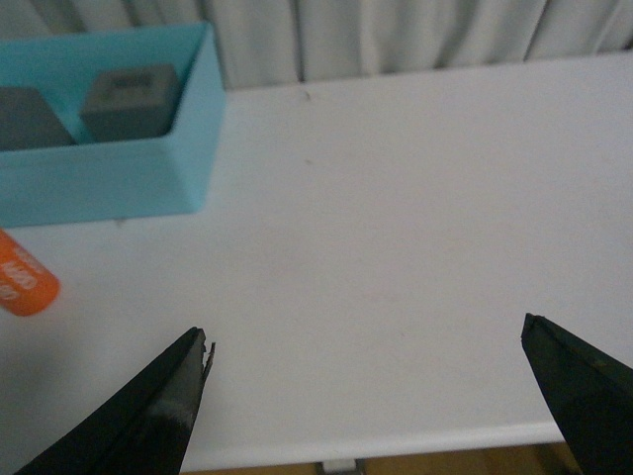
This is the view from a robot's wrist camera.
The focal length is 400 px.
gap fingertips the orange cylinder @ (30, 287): 0.358m
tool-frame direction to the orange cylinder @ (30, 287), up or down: down
